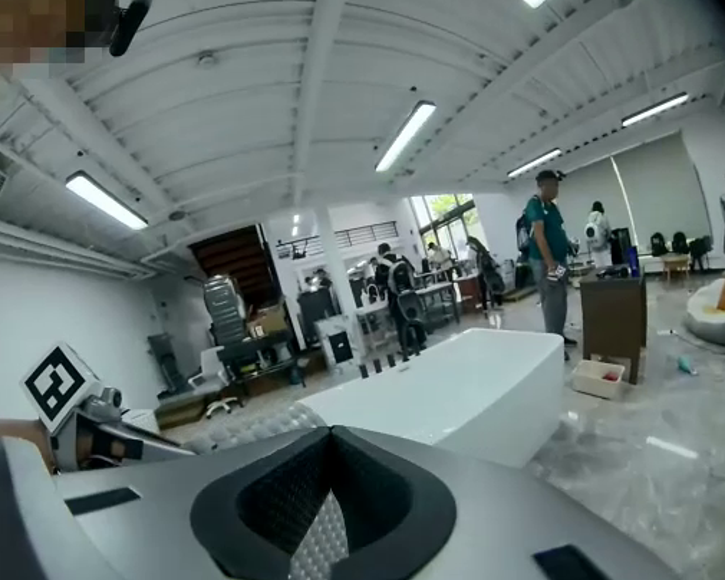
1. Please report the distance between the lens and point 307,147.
Approx. 217.4 centimeters
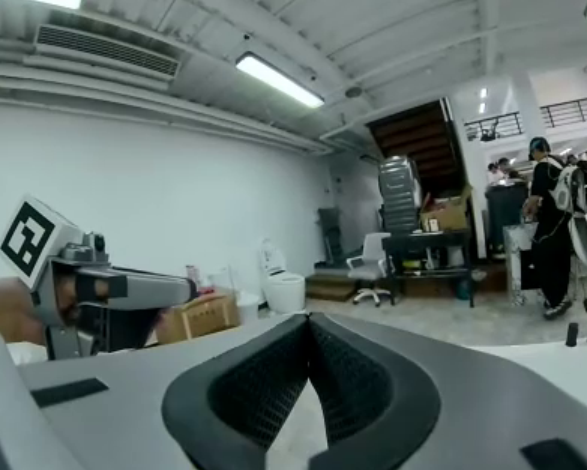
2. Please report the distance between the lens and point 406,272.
Approx. 285.1 centimeters
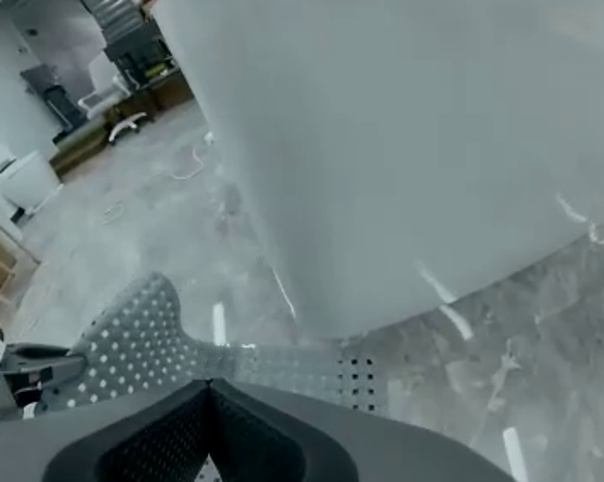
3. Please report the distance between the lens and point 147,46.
Approx. 206.4 centimeters
